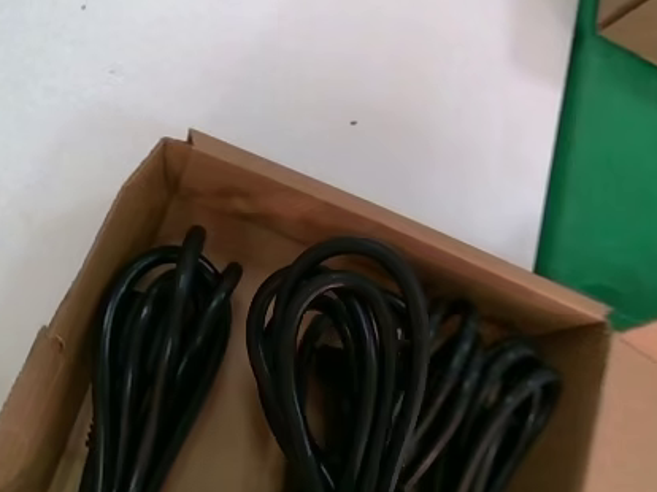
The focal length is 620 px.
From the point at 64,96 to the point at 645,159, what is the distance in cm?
29.2

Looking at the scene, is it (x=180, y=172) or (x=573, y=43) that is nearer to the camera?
(x=180, y=172)

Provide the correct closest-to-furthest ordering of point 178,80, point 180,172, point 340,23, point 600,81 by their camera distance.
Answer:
1. point 180,172
2. point 178,80
3. point 340,23
4. point 600,81

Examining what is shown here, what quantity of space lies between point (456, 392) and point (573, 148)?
179mm

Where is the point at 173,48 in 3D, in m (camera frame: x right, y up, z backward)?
(-0.067, 0.085, -0.275)

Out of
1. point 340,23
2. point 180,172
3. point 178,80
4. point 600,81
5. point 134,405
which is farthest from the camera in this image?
point 600,81

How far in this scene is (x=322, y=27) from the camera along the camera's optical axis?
0.300 metres

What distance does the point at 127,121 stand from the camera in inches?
10.33

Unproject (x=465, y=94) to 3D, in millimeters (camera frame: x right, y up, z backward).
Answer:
(69, 76, -317)

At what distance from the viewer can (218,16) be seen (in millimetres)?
284

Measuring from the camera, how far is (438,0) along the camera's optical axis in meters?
0.323

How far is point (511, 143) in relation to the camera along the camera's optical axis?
0.320m

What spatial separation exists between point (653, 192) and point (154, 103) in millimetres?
261

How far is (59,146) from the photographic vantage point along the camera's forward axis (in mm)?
252

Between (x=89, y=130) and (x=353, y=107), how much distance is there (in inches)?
4.62

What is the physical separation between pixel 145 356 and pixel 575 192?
0.236 m

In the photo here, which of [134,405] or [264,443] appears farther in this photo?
[264,443]

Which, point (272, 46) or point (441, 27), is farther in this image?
point (441, 27)

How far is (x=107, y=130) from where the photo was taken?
259 mm

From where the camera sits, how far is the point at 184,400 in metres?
0.194

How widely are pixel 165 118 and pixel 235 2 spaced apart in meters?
0.065

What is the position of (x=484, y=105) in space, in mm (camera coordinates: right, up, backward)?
(79, 71, -320)

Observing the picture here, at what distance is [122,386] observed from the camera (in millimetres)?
181
